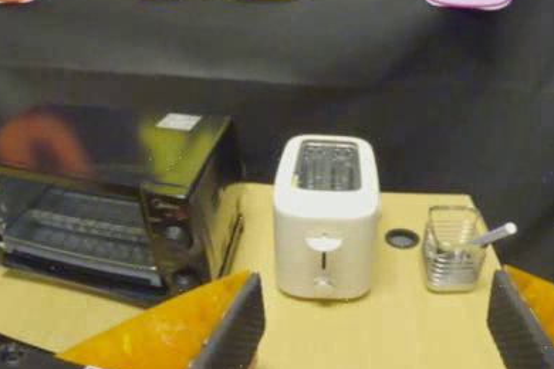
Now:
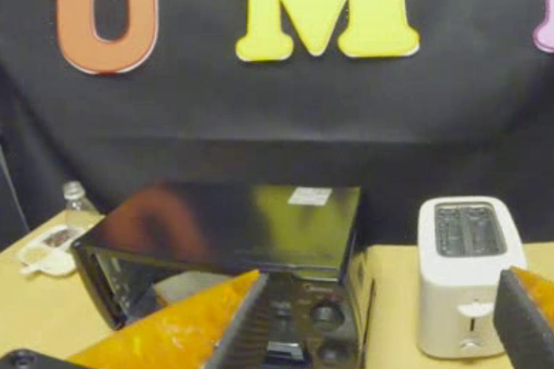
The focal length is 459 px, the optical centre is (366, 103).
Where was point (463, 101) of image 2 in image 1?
[343, 47]
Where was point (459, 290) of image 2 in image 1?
[309, 222]
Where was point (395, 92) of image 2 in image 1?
[280, 34]
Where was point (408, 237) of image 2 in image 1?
[272, 171]
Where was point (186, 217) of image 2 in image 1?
[65, 138]
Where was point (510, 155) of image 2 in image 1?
[387, 104]
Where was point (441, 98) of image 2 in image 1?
[323, 42]
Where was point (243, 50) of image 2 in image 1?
out of view
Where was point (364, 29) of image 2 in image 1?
out of view
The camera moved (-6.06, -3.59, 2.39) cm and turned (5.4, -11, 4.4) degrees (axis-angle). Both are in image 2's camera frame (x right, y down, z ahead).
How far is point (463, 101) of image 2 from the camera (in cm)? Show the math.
Same point in image 1: (343, 47)
Lens distortion: too large to triangulate
Depth ~ 80.2 cm
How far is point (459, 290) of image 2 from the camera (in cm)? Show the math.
Same point in image 1: (309, 222)
Lens distortion: too large to triangulate
Depth ~ 43.9 cm
